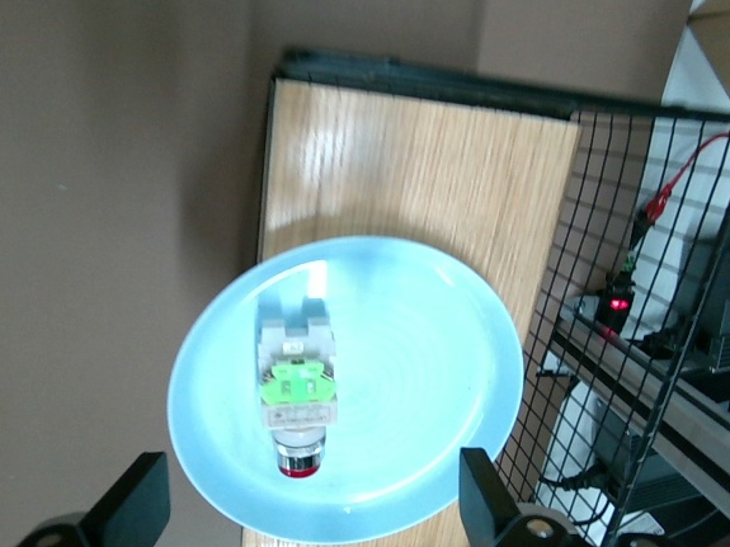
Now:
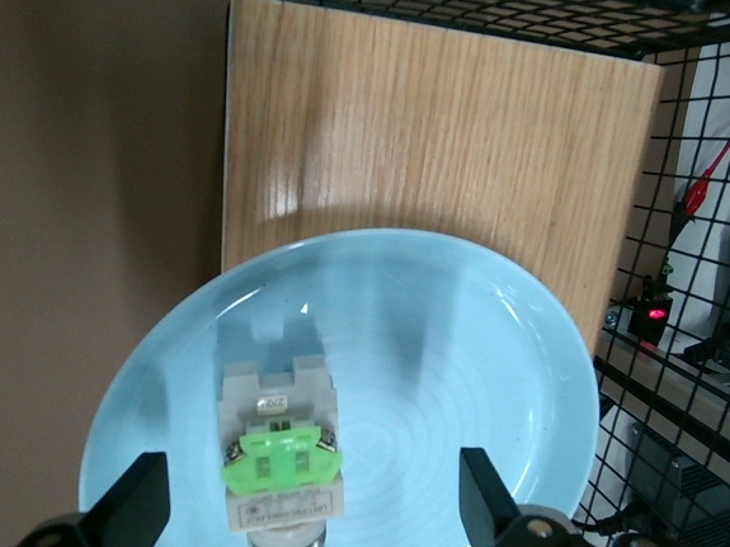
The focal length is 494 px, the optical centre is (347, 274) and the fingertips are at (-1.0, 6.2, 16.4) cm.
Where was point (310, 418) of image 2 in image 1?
[317, 358]
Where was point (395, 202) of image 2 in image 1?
[382, 216]
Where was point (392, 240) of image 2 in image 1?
[378, 243]
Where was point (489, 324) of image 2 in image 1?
[448, 304]
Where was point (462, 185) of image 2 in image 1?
[430, 206]
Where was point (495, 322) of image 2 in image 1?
[453, 303]
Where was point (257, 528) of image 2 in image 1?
[279, 428]
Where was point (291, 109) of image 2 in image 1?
[312, 154]
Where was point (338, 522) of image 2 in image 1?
[333, 428]
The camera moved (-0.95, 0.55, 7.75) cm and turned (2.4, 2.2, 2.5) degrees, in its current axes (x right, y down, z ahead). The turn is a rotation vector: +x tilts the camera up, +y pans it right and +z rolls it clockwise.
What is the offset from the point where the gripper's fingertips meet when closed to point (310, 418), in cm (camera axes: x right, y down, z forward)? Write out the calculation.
Same point in image 1: (317, 358)
Lens distortion: small
Without the rotation = (317, 358) rotated by (-2.4, -2.2, -2.5) degrees = (302, 381)
Parallax in y = 381 − 418 = -37 px
Pixels from centre = 381 − 274 = 107 px
Depth = (focal length × move down − pixels from centre × move ahead) / parallax = (494 × 0.55 − 107 × 7.75) / (-37) = (271.7 − 829.25) / (-37) = -557.55 / (-37) = 15.1 cm
Right of the camera = (x − centre x) × depth / focal length = (310 − 347) × 15.1 / 494 = -1.1 cm
Down from the camera = (y − centre y) × depth / focal length = (418 − 274) × 15.1 / 494 = 4.4 cm
From the fingertips = (right, down, depth) − fingertips = (-1.1, 4.4, 15.1) − (-1.0, 6.2, 16.4) = (-0.1, -1.8, -1.3) cm
Between the fingers? no
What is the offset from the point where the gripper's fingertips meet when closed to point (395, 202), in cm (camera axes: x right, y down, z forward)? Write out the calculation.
Same point in image 1: (382, 216)
Lens distortion: small
Without the rotation = (382, 216) rotated by (-2.4, -2.2, -2.5) degrees = (361, 236)
Parallax in x = 361 − 395 = -34 px
Pixels from centre = 361 − 347 = 14 px
Depth = (focal length × move right − pixels from centre × move ahead) / parallax = (494 × (-0.95) − 14 × 7.75) / (-34) = (-469.3 − 108.5) / (-34) = -577.8 / (-34) = 17.0 cm
Right of the camera = (x − centre x) × depth / focal length = (395 − 347) × 17.0 / 494 = 1.7 cm
Down from the camera = (y − centre y) × depth / focal length = (202 − 274) × 17.0 / 494 = -2.5 cm
From the fingertips = (right, down, depth) − fingertips = (1.7, -2.5, 17.0) − (-1.0, 6.2, 16.4) = (2.7, -8.7, 0.6) cm
Between the fingers? no
